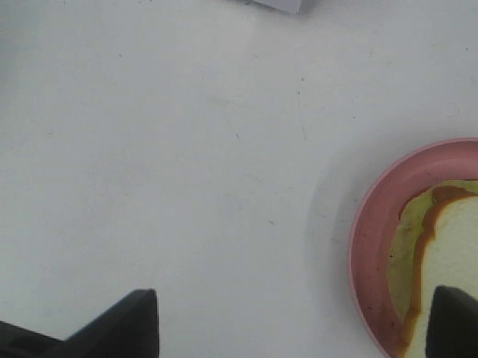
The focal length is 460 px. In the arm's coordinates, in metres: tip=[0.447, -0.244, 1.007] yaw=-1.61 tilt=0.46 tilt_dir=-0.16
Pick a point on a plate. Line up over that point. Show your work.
Plate: pixel (471, 158)
Where the gripper would land: (267, 268)
Error right in the picture ≈ 0.171 m
Error up in the picture ≈ 0.094 m
Picture right, in the arm's axes = (cos(yaw), sin(yaw)) = (cos(-1.61), sin(-1.61)) = (-0.039, -0.999)
Picture up, in the arm's axes = (-sin(yaw), cos(yaw)) = (0.999, -0.039)
Move = error right · picture right + error up · picture up = 0.171 · (-0.039, -0.999) + 0.094 · (0.999, -0.039) = (0.087, -0.174) m
Goal = tip + move = (0.447, -0.244) + (0.087, -0.174) = (0.534, -0.418) m
Length of the move = √(0.087² + (-0.174)²) = 0.195 m
Lined up to begin with (within 0.02 m)? 0.195 ≥ 0.02, so no
